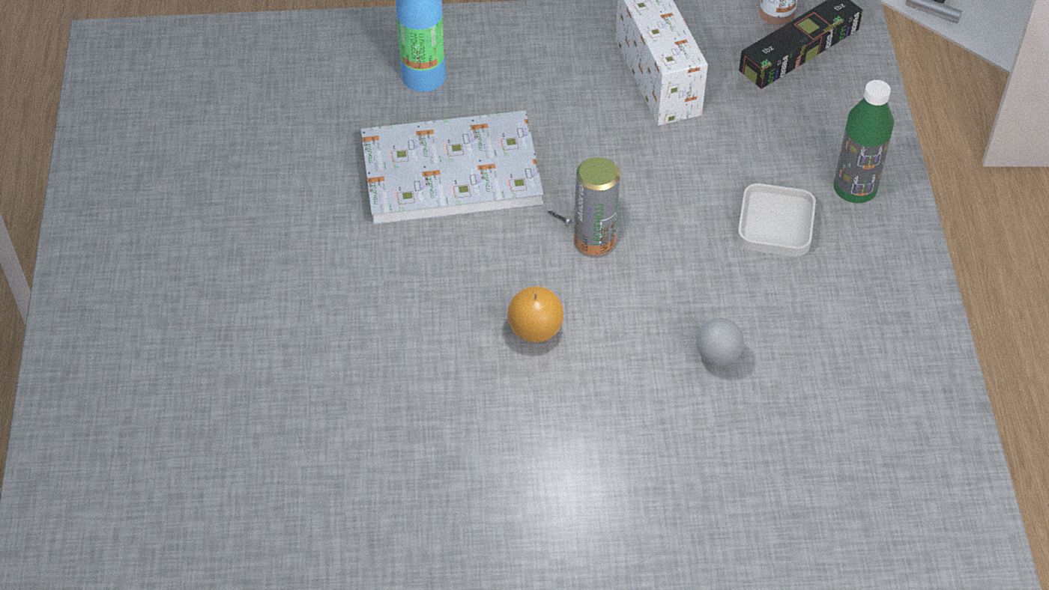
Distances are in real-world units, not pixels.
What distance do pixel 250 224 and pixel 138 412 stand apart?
12.04 inches

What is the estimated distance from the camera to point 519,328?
2.006 metres

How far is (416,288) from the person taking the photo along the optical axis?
6.864 ft

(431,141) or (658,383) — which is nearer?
(658,383)

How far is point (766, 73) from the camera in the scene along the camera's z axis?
7.483 ft

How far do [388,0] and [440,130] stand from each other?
50.79 inches

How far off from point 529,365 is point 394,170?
0.343m

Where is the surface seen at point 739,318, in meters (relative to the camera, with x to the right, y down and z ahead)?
(0.262, 0.029, 2.063)

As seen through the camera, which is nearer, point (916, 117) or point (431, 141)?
point (431, 141)

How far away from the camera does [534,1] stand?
2407 millimetres

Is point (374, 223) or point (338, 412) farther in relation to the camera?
point (374, 223)

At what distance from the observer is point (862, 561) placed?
1.860 metres

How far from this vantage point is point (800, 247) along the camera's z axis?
2110 mm

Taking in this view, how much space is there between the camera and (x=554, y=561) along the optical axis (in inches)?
73.23

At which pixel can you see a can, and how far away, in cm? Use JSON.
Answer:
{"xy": [596, 206], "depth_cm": 204.1}

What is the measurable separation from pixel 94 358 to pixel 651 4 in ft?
2.819

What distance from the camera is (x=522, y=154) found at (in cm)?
220.1

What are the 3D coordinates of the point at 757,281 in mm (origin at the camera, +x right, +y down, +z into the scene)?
(289, -16, 2097)
